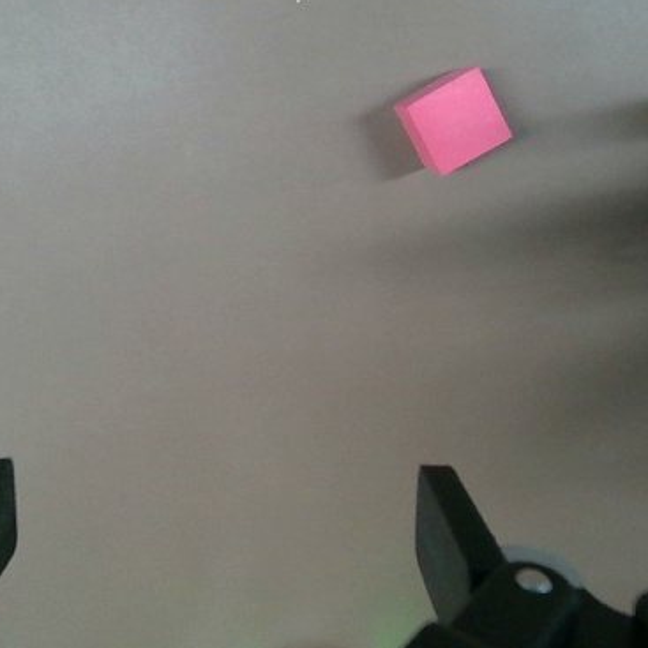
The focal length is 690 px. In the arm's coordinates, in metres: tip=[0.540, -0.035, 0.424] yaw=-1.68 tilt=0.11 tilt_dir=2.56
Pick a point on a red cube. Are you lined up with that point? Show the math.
Red cube: at (456, 119)
Spot straight below the gripper: (271, 225)
Offset right in the image: about 0.139 m
Offset up in the image: about 0.087 m
Image right, in the arm's axes = (cos(yaw), sin(yaw)) = (cos(-1.68), sin(-1.68)) = (-0.109, -0.994)
Image up, in the arm's axes = (-sin(yaw), cos(yaw)) = (0.994, -0.109)
Move = offset right * image right + offset up * image up = 0.139 * (-0.109, -0.994) + 0.087 * (0.994, -0.109) = (0.071, -0.148) m
Target = tip + move = (0.540, -0.035) + (0.071, -0.148) = (0.611, -0.183) m
Distance to move = sqrt(0.071^2 + (-0.148)^2) = 0.164 m
Lined up (within 0.02 m)? 0.164 >= 0.02, so no
